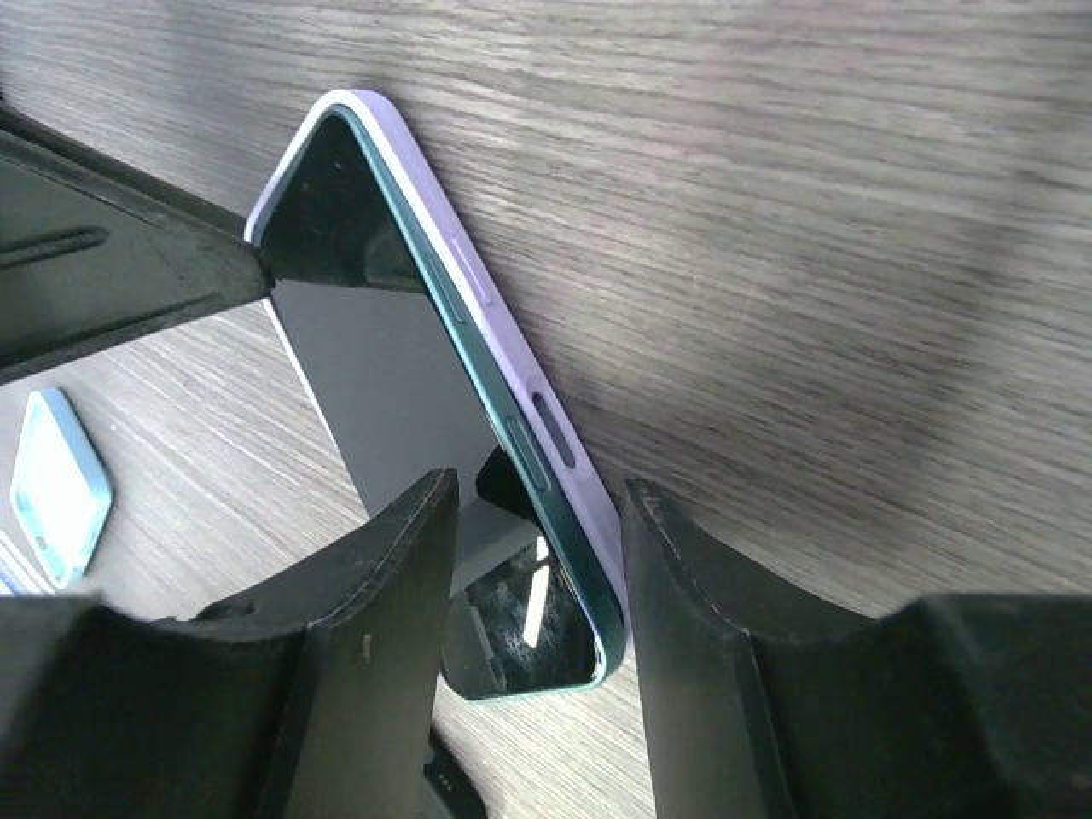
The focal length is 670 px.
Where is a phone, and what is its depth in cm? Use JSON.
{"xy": [396, 362], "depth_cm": 16.8}
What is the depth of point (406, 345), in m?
0.164
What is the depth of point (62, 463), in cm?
38.0
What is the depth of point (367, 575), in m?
0.086
